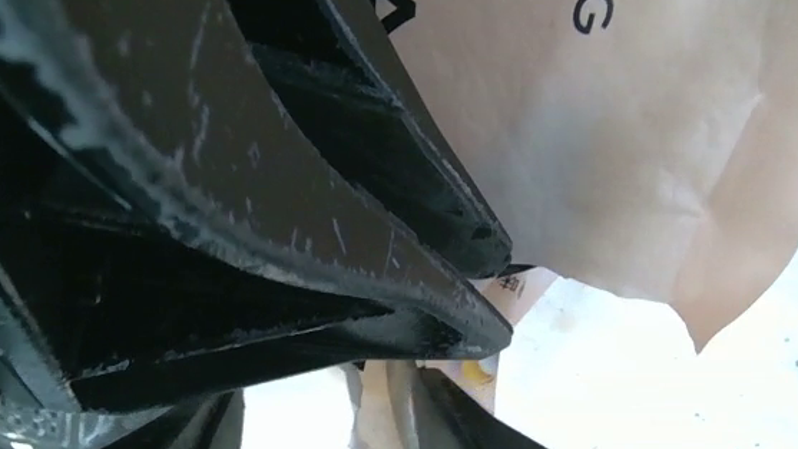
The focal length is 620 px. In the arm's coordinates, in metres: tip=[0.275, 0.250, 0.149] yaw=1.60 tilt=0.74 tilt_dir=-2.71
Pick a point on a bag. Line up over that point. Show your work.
Bag: pixel (651, 82)
Going straight down, the gripper lands at: (439, 286)
Gap right in the picture ≈ 0.063 m
Gap up in the picture ≈ 0.065 m
Picture right, in the arm's axes = (cos(yaw), sin(yaw)) = (cos(1.60), sin(1.60)) = (-0.029, 1.000)
Picture up, in the arm's axes = (-sin(yaw), cos(yaw)) = (-1.000, -0.029)
Move = gap right · picture right + gap up · picture up = 0.063 · (-0.029, 1.000) + 0.065 · (-1.000, -0.029) = (-0.067, 0.061) m
Goal = tip + move = (0.275, 0.250) + (-0.067, 0.061) = (0.208, 0.311) m
Length of the move = √((-0.067)² + 0.061²) = 0.091 m
Lined up before the move (within 0.02 m)? 0.091 ≥ 0.02, so no
